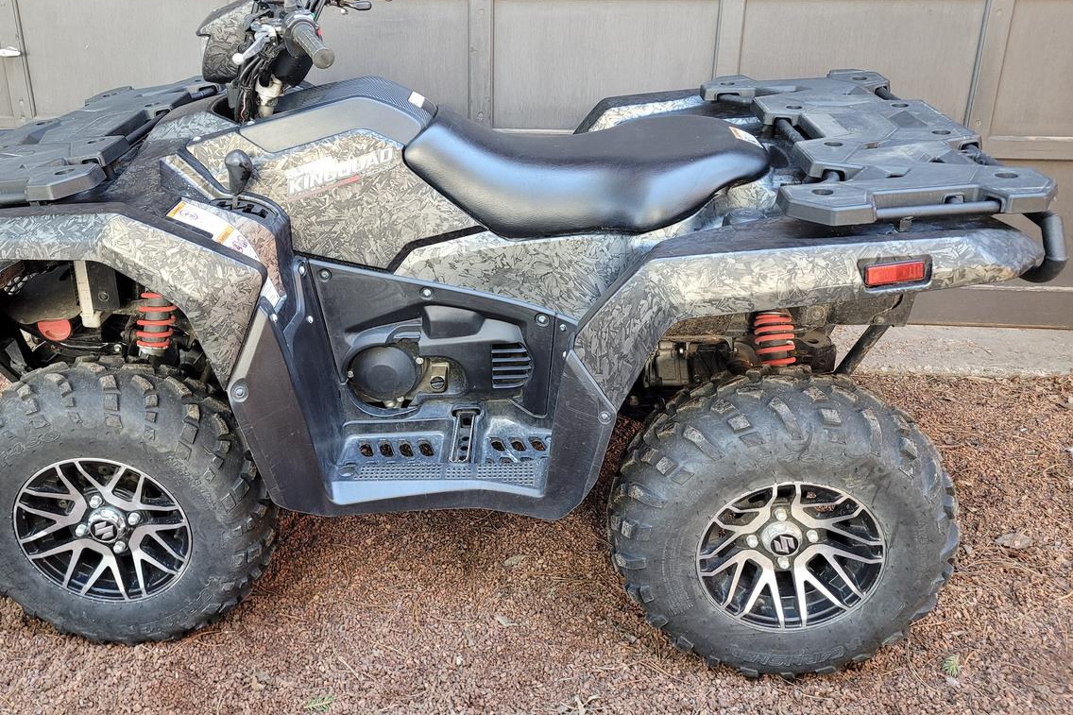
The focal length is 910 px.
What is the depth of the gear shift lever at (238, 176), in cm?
177.0
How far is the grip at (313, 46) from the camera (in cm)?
153.2
